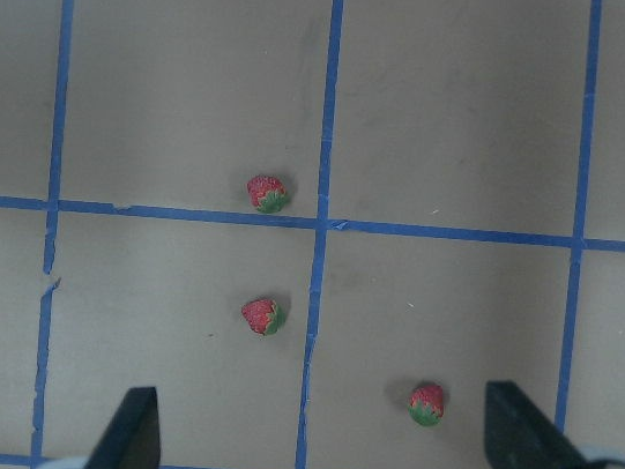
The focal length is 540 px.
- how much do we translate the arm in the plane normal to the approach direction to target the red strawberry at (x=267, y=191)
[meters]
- 0.024 meters to the left, 0.037 meters up.
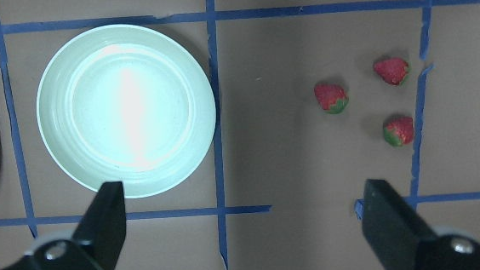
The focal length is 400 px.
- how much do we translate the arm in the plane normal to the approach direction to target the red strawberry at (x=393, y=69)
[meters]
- 0.175 meters to the right, 0.009 meters up.
